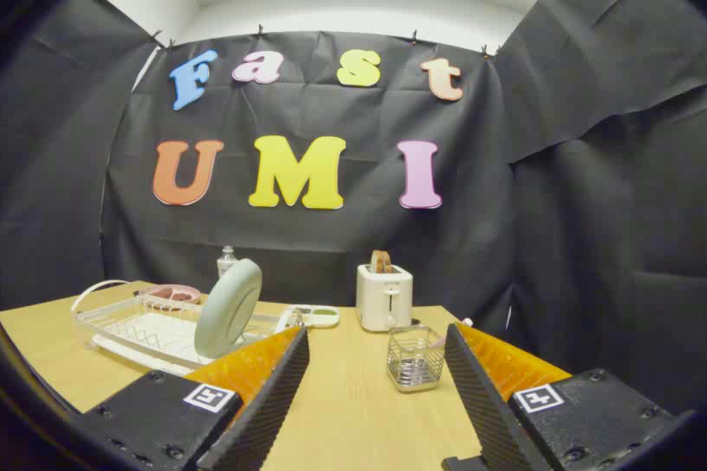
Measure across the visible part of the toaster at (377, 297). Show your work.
Actual size ≈ 13.1 cm
Opposite edges: (357, 297), (412, 299)
Apparent size = √((412 - 357)² + (299 - 297)²) = 55 px
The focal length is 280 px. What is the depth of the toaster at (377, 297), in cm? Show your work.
Distance from the camera = focal length × actual size / apparent size = 280 × 13.1 / 55 = 66.7 cm
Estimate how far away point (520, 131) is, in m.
0.98
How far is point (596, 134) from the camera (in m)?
0.56
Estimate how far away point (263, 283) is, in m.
0.90
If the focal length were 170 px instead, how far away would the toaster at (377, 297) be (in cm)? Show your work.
Distance from the camera = focal length × actual size / apparent size = 170 × 13.1 / 55 = 40.5 cm
